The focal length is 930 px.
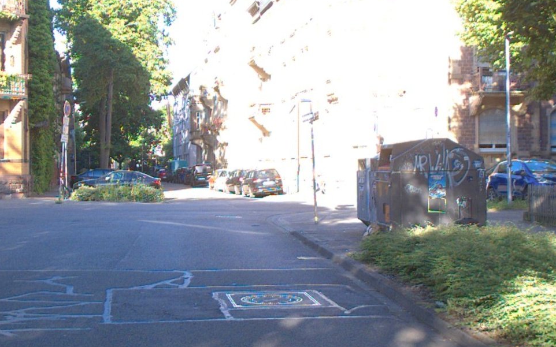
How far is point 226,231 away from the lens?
69.7ft

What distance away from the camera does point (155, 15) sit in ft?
202

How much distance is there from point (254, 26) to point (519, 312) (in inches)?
2407

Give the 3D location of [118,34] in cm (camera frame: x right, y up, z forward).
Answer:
(-1068, 887, 6173)

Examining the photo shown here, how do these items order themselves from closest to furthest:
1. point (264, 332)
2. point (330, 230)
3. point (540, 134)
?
point (264, 332), point (330, 230), point (540, 134)

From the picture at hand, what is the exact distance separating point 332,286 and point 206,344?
13.0ft

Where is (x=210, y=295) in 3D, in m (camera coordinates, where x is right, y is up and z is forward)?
(-0.80, -1.39, 11.10)

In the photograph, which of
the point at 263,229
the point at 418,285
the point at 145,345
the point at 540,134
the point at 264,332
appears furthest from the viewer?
the point at 540,134

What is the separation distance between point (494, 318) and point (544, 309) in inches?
23.4

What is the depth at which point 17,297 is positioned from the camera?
10.9 metres

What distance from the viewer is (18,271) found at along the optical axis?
13.7 m

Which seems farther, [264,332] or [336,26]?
[336,26]

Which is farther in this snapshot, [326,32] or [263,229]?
[326,32]

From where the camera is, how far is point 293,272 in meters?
13.5

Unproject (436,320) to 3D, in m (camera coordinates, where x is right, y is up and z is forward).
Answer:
(1.56, -1.39, 9.40)

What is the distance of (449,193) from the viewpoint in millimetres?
15903

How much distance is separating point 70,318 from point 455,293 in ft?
13.2

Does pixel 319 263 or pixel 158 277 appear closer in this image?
pixel 158 277

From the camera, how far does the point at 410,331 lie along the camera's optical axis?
8.89 m

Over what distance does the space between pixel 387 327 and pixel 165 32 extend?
184ft

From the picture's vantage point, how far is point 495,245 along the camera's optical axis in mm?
10642

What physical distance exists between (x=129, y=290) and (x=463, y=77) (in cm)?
3496

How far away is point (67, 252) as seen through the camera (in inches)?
654
